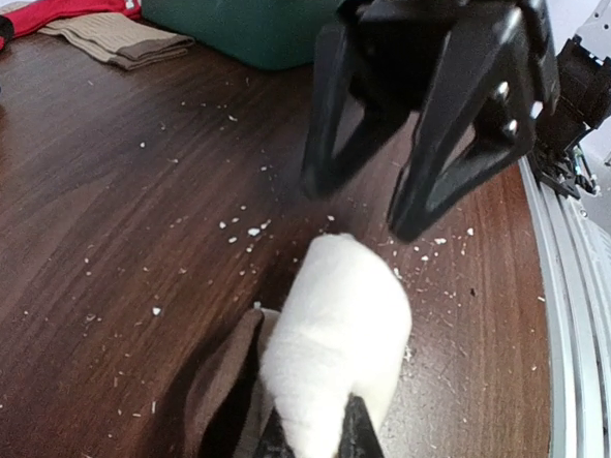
### If you stretched a string from the surface at (154, 146) straight to the surface at (526, 349), how long would it be?
A) 25 centimetres
B) 15 centimetres
C) 40 centimetres
A

### is the surface at (235, 323) behind the surface at (526, 349) depth-wise
A) Yes
B) No
B

### the camera and the surface at (365, 379) less than 20 centimetres apart?
A) Yes
B) No
A

### From this vantage point, how far off is the surface at (566, 160)?
A) 17 centimetres
B) 34 centimetres
B

### When you look at this photo, can you tell me which of the two, the surface at (154, 146) or the surface at (11, 230), is positioned farther away from the camera that took it?
A) the surface at (154, 146)
B) the surface at (11, 230)
A

### How far does the camera sit from the surface at (530, 73)?
A) 11 centimetres
B) 18 centimetres
C) 7 centimetres
A

